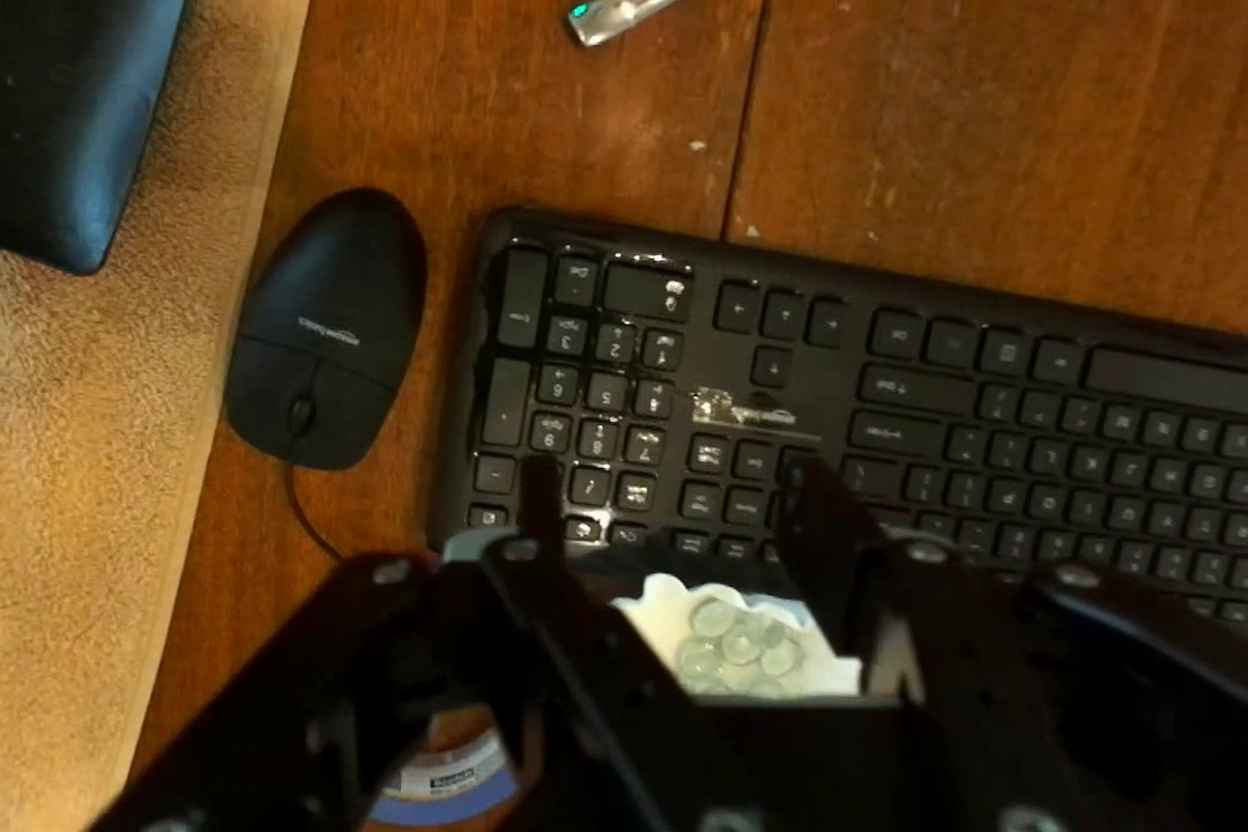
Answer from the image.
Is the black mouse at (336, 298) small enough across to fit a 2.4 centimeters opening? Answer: Nope
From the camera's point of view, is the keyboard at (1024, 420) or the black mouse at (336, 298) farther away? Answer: keyboard
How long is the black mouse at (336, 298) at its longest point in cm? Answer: 10.5
